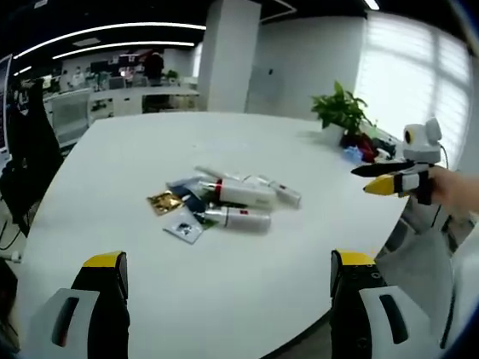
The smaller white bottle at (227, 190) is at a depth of 14.3 in.
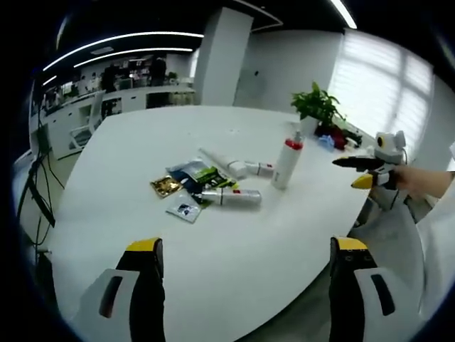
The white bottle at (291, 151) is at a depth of 12.9 in.
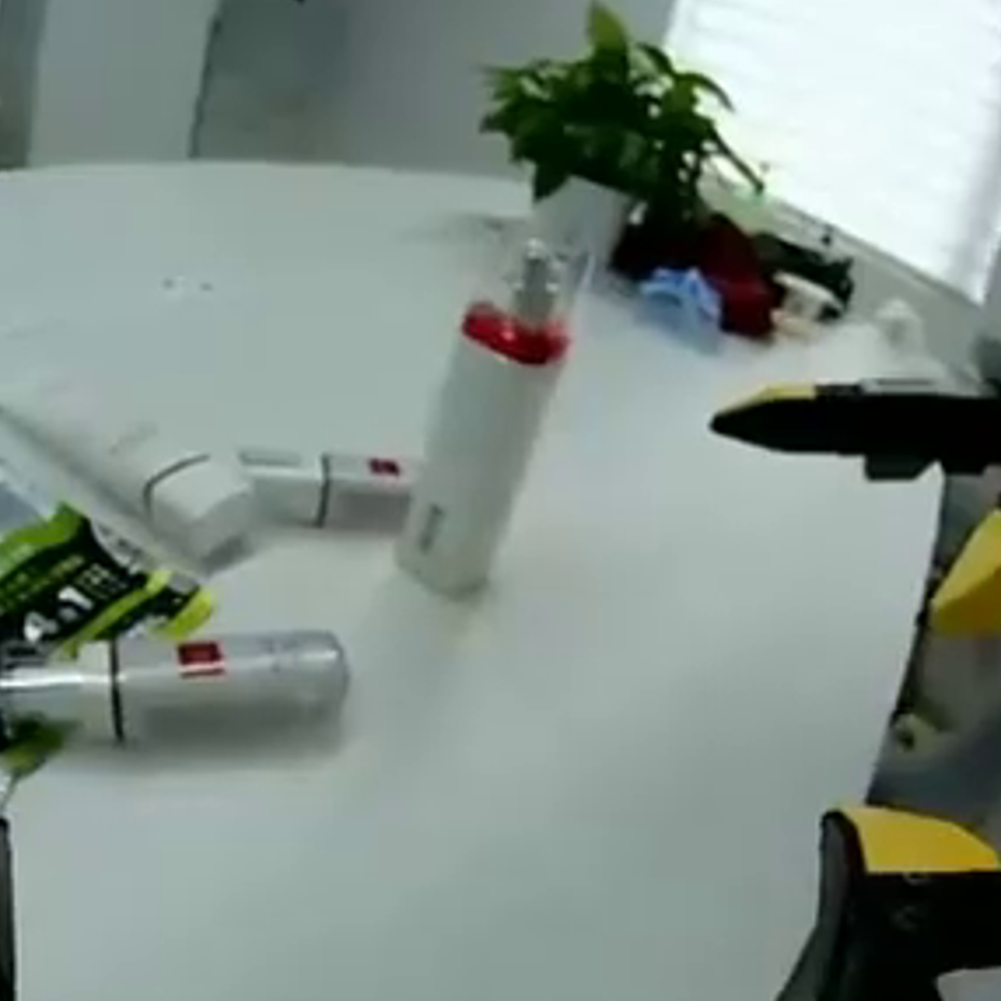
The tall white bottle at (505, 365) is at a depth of 11.0 in.
